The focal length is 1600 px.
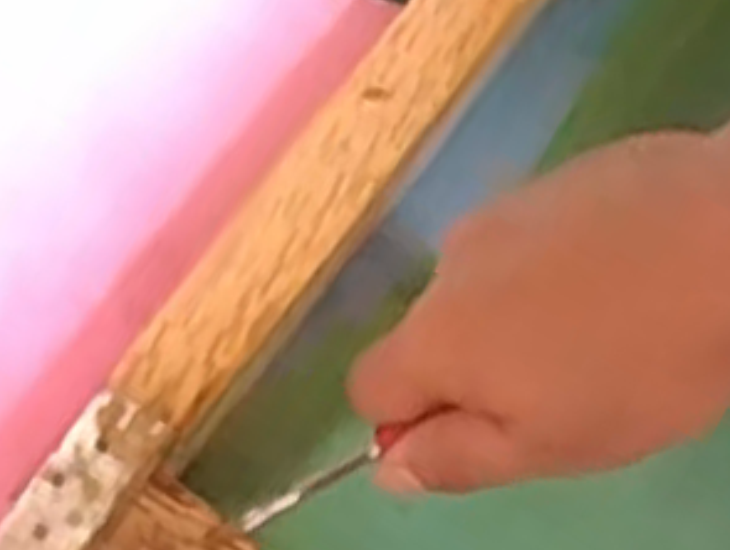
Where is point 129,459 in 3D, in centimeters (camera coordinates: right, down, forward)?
(-7.0, 5.5, 47.2)

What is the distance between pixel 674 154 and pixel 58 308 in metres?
0.226

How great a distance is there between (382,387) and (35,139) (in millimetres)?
177

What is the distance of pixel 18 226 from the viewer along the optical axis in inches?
21.56

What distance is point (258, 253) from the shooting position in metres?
0.513

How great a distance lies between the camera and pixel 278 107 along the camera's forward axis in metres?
0.564

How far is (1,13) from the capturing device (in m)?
0.573

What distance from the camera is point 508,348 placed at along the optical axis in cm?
41.9

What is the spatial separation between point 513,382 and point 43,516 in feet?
0.480

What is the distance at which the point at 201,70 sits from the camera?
0.570 metres

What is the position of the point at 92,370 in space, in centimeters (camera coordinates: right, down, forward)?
(-9.1, 3.2, 53.1)

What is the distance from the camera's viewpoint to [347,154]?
52.8cm

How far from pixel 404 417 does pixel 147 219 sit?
0.138m

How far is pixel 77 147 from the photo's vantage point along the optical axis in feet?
1.843

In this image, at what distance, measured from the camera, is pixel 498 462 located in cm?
43.8

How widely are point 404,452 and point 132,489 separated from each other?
0.274 ft

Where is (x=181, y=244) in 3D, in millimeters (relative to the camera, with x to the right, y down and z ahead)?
(-63, -11, 549)
